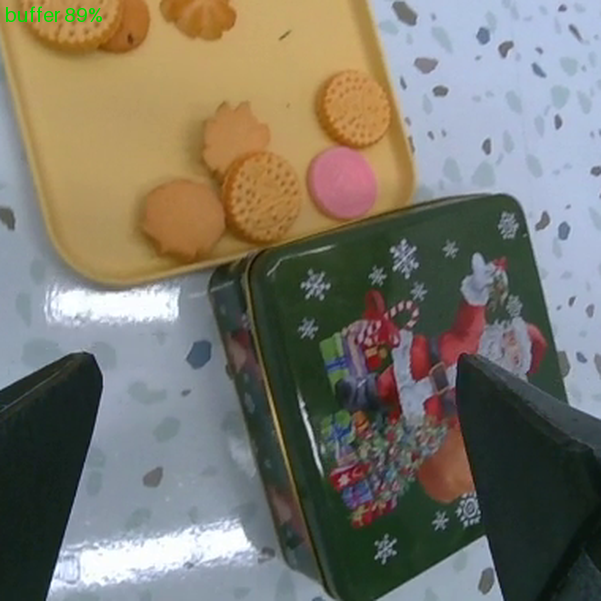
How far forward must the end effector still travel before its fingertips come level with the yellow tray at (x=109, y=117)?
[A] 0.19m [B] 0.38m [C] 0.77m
A

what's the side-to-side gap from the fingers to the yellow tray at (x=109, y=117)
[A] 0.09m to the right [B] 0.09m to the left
B

